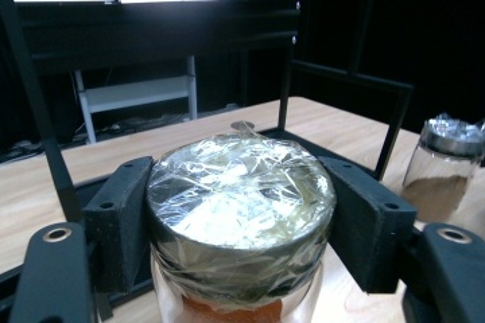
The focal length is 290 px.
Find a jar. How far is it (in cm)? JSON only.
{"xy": [451, 147], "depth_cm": 23.8}
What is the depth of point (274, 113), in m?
0.54
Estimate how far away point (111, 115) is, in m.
2.04
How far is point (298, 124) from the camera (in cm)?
48.2
